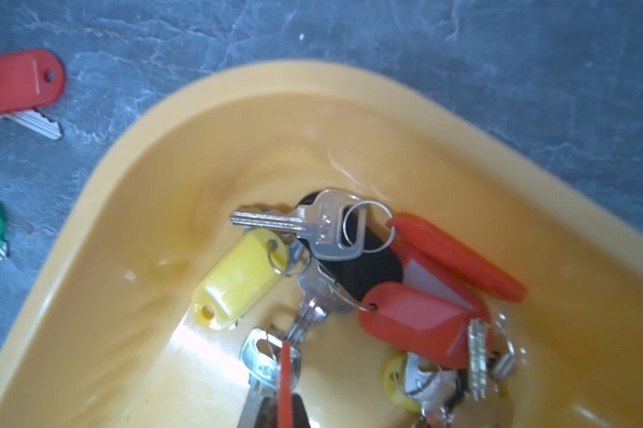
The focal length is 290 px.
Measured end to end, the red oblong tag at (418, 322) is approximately 39 mm.
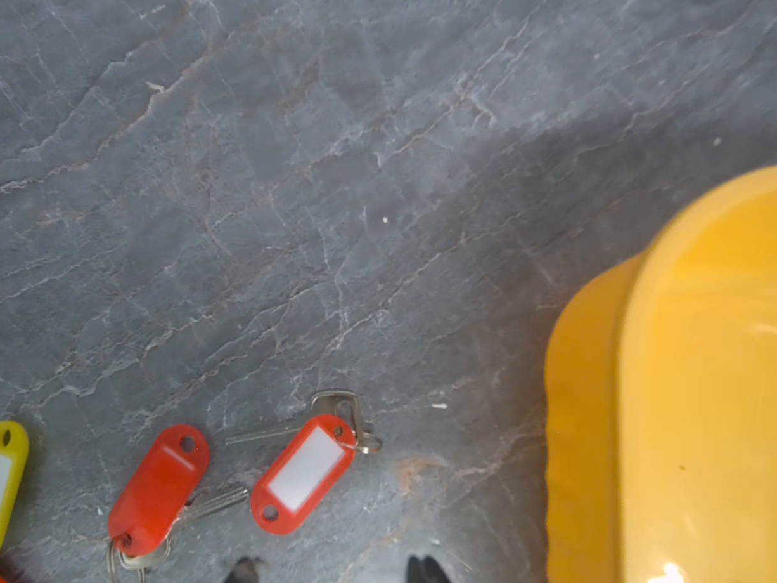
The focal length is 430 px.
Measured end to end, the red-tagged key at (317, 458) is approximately 49 mm.
